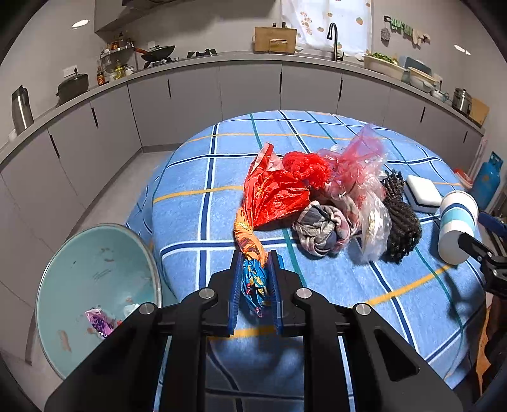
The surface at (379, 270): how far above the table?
Its height is 0.0 cm.
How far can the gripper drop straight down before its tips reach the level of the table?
I'd estimate 2.9 cm.
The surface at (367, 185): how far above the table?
Its height is 4.4 cm.
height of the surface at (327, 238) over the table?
Its height is 1.9 cm.
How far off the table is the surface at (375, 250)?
Its height is 1.8 cm.
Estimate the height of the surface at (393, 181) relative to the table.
Its height is 3.6 cm.
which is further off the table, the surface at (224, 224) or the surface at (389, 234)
It's the surface at (389, 234).
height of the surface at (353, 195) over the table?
Its height is 3.6 cm.
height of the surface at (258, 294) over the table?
It's 3.5 cm up.
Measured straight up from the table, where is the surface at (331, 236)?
Its height is 2.0 cm.
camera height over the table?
The camera is at 14.5 cm.
